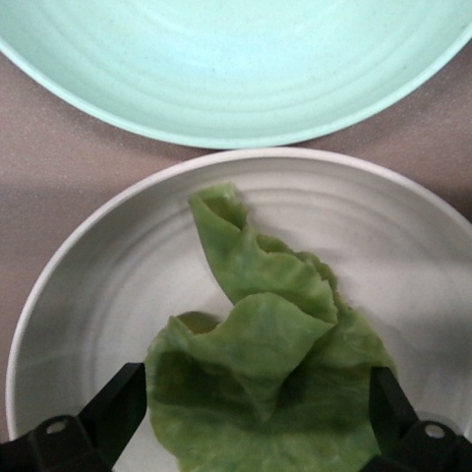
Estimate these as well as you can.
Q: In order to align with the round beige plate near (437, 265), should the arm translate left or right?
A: right
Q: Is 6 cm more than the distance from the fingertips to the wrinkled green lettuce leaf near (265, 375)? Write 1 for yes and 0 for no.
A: 1
